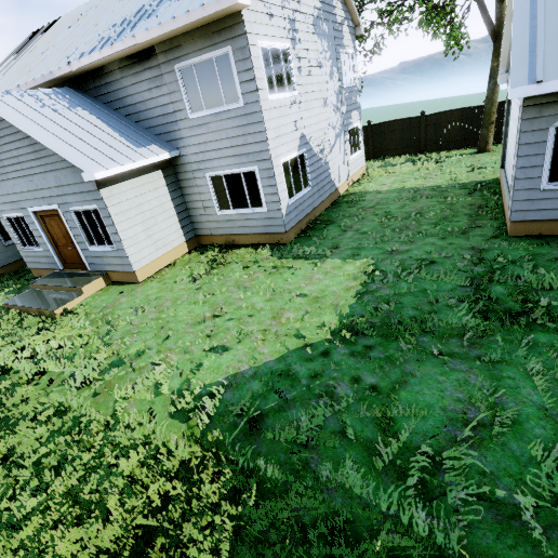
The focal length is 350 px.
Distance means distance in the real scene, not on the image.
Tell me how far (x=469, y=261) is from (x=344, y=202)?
7304mm

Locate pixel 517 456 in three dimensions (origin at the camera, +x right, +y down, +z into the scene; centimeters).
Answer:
(276, 207, 387)

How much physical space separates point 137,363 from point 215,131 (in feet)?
23.5

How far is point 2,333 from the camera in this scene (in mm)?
9916

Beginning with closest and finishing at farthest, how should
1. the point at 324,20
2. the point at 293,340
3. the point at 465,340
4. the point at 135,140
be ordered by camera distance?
the point at 465,340 → the point at 293,340 → the point at 135,140 → the point at 324,20

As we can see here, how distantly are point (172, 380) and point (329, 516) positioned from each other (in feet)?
12.0

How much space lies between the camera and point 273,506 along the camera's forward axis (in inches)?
154

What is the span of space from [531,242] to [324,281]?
4.95 m

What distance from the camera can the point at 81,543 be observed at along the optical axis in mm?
4066

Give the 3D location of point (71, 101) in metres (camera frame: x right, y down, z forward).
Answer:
(-6.52, -5.58, 11.29)

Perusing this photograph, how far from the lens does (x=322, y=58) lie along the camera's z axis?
43.5 ft

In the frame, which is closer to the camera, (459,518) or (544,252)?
(459,518)

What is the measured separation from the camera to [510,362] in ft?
16.4

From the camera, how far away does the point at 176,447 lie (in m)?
5.04

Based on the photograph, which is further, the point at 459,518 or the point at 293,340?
the point at 293,340

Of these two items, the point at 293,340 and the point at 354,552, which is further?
the point at 293,340

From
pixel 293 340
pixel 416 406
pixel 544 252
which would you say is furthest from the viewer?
pixel 544 252

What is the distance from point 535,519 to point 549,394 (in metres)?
1.57

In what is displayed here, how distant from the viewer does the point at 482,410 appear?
438 centimetres

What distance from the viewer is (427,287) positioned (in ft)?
24.1

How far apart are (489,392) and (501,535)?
1748 mm

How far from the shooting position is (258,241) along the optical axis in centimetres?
1185

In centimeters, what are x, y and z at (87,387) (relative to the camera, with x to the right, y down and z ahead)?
(-387, 221, 695)
